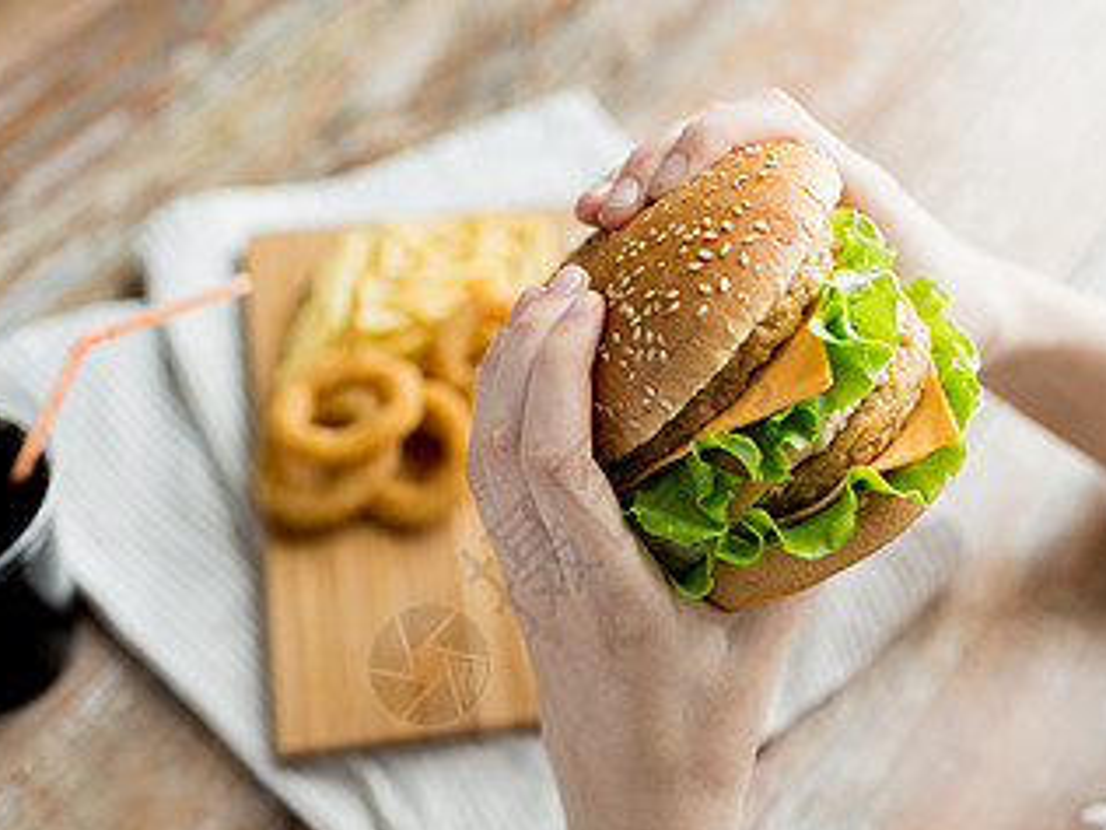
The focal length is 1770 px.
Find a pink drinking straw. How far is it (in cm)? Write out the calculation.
Position in the image: (99, 337)
Edges: (8, 474), (246, 274)
Size in pixels = sqrt((246 - 8)^2 + (474 - 274)^2) = 311 px
True size: about 10.4 cm
Distance = focal length * true size / size in pixels = 1770 * 10.4 / 311 = 59.2 cm
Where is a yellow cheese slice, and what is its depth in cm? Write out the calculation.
Position in the image: (768, 390)
Edges: (638, 481), (824, 348)
Size in pixels = sqrt((824 - 638)^2 + (481 - 348)^2) = 229 px
True size: about 6.4 cm
Distance = focal length * true size / size in pixels = 1770 * 6.4 / 229 = 49.5 cm
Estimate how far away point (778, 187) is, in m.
0.505
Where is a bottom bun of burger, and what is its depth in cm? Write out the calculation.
Position in the image: (813, 572)
Edges: (708, 600), (925, 506)
Size in pixels = sqrt((925 - 708)^2 + (600 - 506)^2) = 236 px
True size: about 6.8 cm
Distance = focal length * true size / size in pixels = 1770 * 6.8 / 236 = 51.0 cm
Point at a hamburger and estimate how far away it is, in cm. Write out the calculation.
Position in the image: (768, 379)
Edges: (733, 152), (803, 586)
Size in pixels = sqrt((803 - 733)^2 + (586 - 152)^2) = 440 px
True size: about 12.5 cm
Distance = focal length * true size / size in pixels = 1770 * 12.5 / 440 = 50.3 cm
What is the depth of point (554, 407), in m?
0.473
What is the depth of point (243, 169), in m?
0.777
